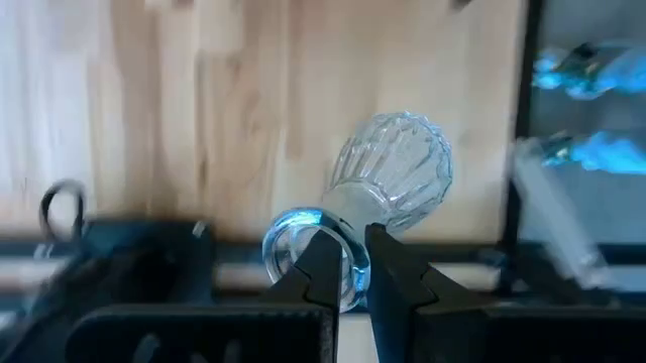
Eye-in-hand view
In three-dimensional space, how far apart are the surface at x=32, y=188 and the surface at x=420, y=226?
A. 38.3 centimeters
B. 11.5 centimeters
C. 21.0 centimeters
A
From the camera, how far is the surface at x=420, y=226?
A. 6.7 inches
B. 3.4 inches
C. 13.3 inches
C
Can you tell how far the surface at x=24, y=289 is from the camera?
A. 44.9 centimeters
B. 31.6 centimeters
B
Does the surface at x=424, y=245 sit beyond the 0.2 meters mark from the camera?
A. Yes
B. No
A
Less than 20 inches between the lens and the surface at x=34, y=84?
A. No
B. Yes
B
